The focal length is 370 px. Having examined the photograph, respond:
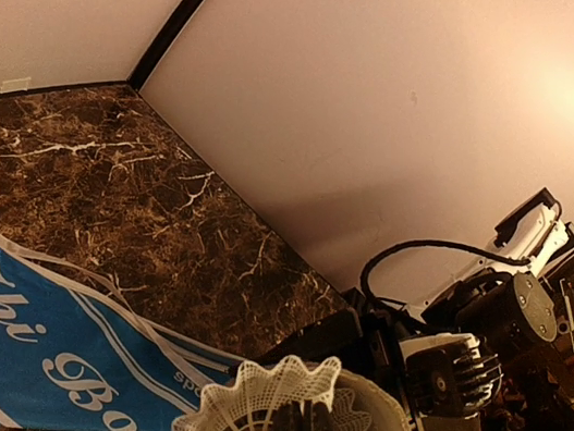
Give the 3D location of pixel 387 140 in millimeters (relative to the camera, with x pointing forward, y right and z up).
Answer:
(734, 204, 152)

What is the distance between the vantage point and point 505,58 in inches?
23.84

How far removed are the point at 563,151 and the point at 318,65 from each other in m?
0.55

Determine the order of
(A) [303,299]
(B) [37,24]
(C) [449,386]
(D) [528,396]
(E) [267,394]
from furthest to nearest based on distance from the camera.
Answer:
1. (D) [528,396]
2. (A) [303,299]
3. (B) [37,24]
4. (C) [449,386]
5. (E) [267,394]

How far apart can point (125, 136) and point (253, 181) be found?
1.023 feet

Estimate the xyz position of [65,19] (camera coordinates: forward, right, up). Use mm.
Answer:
(495, -374, 331)

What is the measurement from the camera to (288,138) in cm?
79.3

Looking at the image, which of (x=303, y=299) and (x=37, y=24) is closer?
(x=37, y=24)

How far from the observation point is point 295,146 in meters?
0.79

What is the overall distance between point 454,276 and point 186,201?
59.8 centimetres

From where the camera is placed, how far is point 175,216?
1.958 feet

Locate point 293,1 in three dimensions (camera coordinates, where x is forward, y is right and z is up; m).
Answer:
(0.691, 0.012, 0.444)

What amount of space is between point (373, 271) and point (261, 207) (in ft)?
0.97

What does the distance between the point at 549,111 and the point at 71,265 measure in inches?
33.92

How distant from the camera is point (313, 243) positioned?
853mm

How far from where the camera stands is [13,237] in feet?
1.16

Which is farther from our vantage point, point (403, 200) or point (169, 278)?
point (403, 200)

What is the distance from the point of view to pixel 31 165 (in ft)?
1.43

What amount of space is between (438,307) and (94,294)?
348 mm

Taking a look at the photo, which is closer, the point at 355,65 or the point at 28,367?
the point at 28,367

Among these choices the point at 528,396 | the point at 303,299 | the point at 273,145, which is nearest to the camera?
the point at 303,299

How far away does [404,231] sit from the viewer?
2.569 ft

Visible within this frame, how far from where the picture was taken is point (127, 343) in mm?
368
